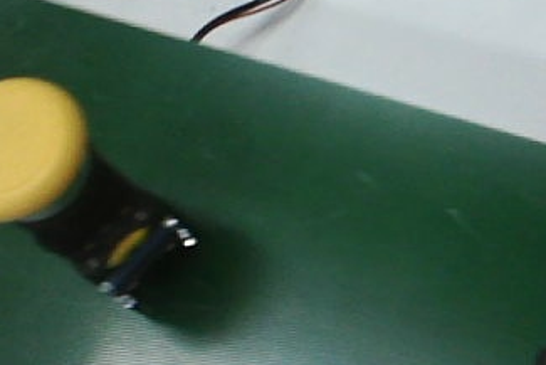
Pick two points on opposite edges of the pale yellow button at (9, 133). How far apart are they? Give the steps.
Real span ≈ 3.3 cm
Edges: (9, 79), (9, 221)
Span in pixels = 221 − 79 = 142 px
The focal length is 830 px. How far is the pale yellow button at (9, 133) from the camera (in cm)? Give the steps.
Distance from the camera = focal length × real span / span in pixels = 830 × 3.3 / 142 = 19.3 cm
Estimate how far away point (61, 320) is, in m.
0.255
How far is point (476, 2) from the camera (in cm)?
36.4
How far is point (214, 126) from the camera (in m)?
0.274
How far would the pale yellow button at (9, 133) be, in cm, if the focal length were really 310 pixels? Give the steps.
Distance from the camera = focal length × real span / span in pixels = 310 × 3.3 / 142 = 7.2 cm
